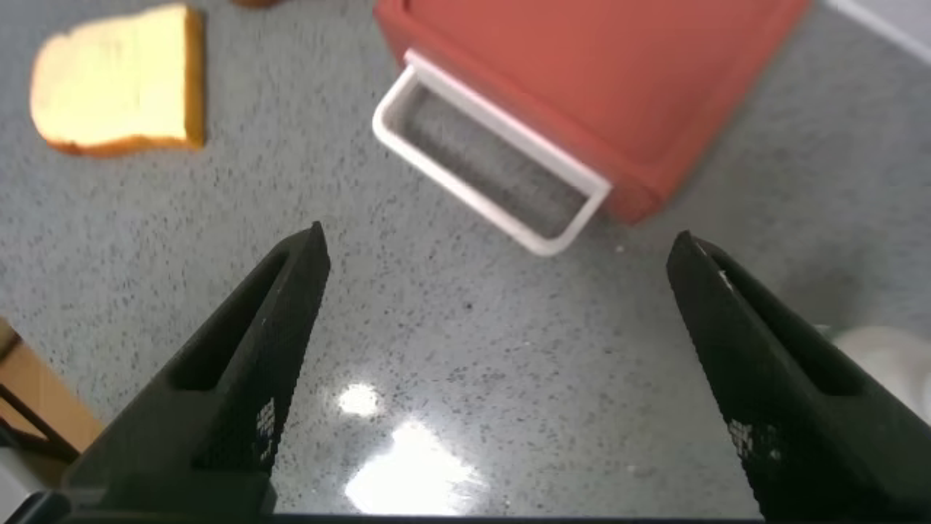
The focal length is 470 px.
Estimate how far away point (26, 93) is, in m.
0.385
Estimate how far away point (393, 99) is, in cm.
29.9
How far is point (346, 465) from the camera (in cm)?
32.1
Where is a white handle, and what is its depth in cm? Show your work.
Position in the image: (422, 73)
Edge pixels: (389, 91), (582, 225)
Span in the image = sqrt((582 - 389)^2 + (225 - 91)^2) = 235 px
True span ≈ 14.8 cm
Depth = focal length * true span / span in the image = 470 * 14.8 / 235 = 29.6 cm
